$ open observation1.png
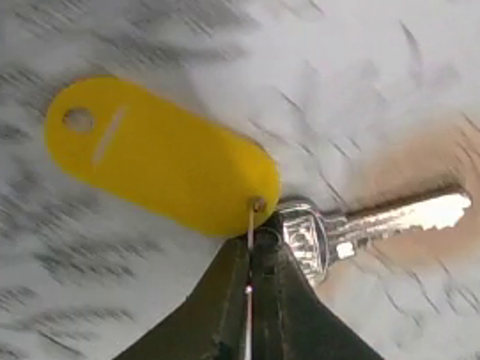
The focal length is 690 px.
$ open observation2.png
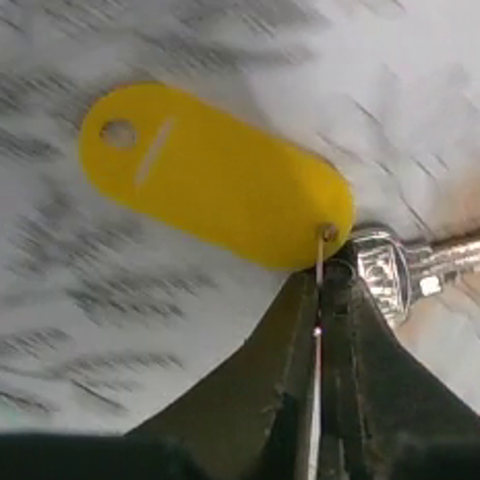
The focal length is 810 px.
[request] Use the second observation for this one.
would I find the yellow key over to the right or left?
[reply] left
